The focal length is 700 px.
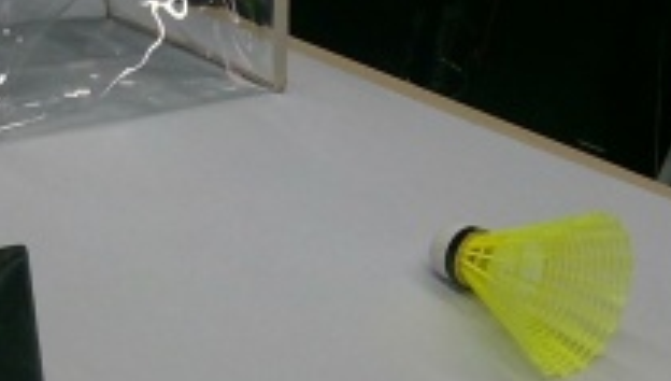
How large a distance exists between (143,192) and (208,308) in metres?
0.10

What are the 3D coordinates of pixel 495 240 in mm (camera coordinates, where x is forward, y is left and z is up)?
(296, -67, -21)

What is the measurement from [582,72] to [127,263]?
179.5 cm

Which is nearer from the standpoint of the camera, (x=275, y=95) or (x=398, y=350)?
(x=398, y=350)

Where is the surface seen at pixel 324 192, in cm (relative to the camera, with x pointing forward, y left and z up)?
(38.1, 0.6, -0.1)

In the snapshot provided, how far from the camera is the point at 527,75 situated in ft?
6.58

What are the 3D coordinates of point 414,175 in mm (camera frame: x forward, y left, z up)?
(425, -47, 8)

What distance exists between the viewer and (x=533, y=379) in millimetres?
268

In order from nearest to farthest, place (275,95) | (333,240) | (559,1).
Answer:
(333,240)
(275,95)
(559,1)

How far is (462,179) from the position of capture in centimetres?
43.1

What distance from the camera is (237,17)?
537mm

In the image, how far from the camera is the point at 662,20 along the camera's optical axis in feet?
5.62

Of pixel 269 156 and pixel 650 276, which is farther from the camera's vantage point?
pixel 269 156

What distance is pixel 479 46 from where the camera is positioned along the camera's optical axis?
2100 mm

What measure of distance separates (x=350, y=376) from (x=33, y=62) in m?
0.34

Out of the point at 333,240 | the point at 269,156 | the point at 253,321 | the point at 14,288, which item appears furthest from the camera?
the point at 269,156

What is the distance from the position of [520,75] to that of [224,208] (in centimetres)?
180.6

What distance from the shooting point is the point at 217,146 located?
1.353ft

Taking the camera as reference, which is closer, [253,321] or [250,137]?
[253,321]

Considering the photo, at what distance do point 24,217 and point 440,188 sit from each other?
227mm

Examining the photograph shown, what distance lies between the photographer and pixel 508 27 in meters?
2.02

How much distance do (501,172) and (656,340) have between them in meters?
0.17

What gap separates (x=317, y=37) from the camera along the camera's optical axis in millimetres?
1756
